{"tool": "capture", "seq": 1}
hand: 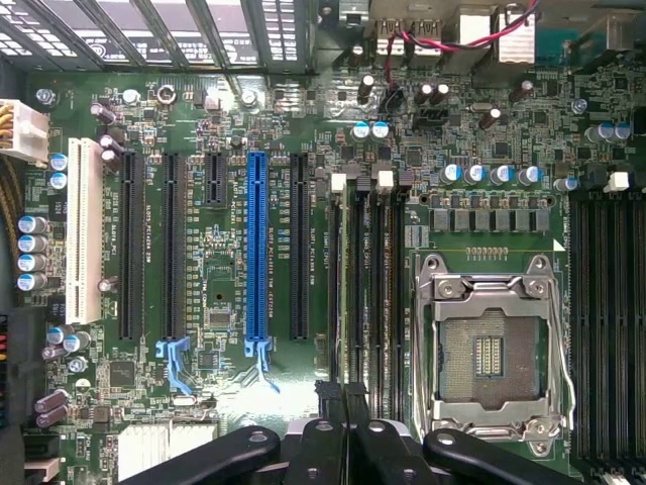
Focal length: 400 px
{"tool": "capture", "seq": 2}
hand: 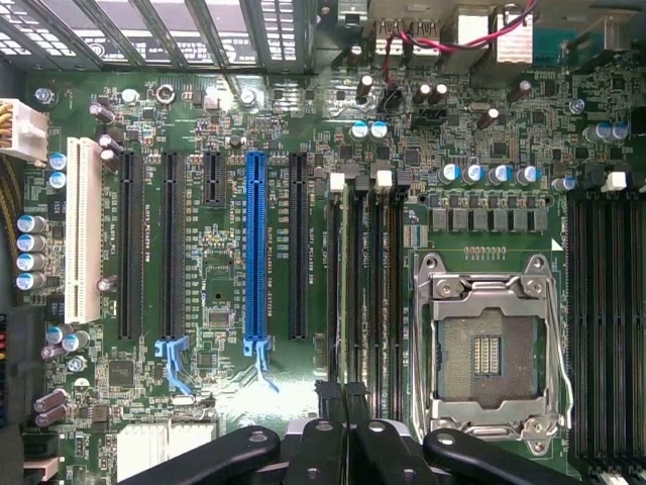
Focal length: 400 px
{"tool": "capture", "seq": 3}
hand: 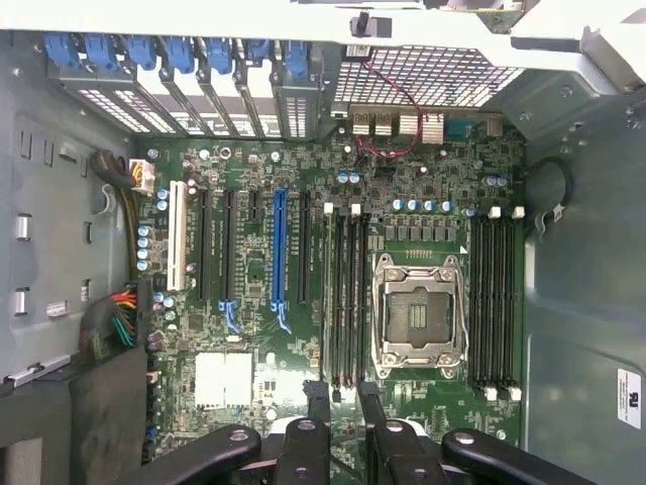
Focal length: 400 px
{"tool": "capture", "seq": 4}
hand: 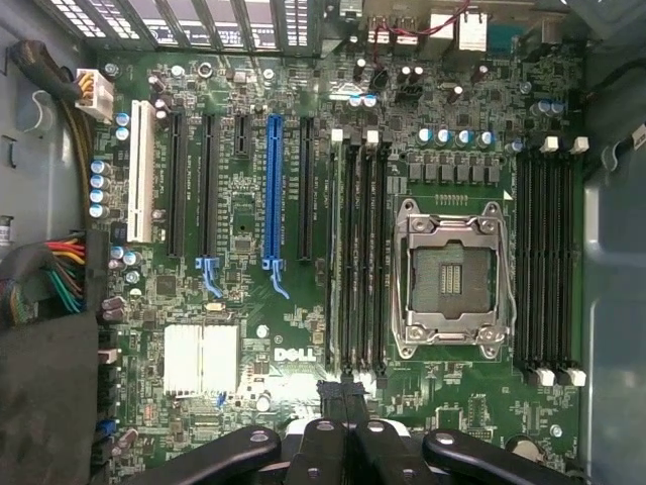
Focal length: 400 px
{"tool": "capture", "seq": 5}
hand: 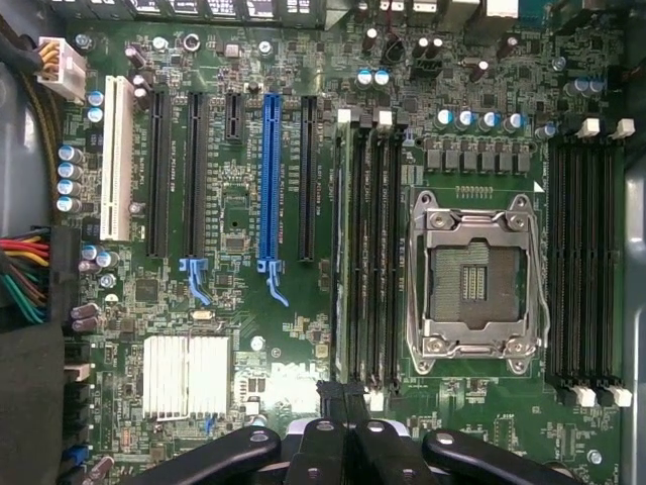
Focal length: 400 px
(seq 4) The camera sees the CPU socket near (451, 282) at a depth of 25.8 cm.
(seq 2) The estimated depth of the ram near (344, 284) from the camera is 19.6 cm.
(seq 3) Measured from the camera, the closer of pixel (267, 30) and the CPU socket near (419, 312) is pixel (267, 30).
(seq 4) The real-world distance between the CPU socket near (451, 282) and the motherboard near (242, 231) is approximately 13.9 cm.
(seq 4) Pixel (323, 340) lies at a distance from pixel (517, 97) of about 20.7 cm.
